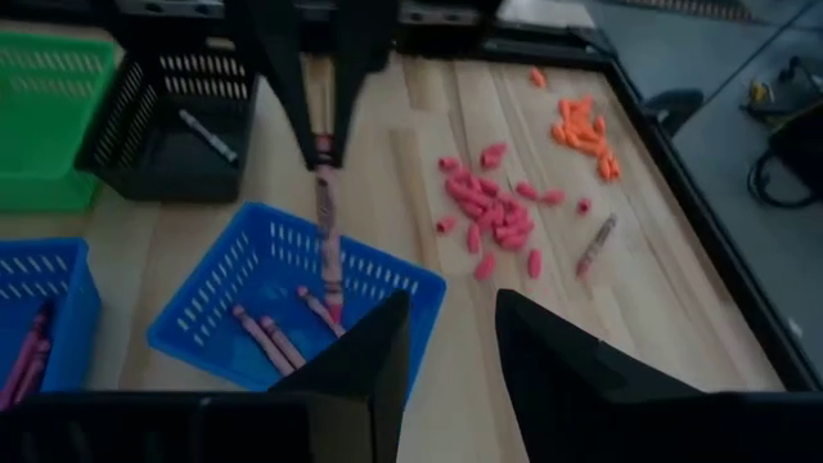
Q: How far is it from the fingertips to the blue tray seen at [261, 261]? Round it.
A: Approx. 10 in
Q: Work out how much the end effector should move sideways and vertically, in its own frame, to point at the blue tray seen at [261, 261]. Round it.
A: Left 5 in; down 3 in
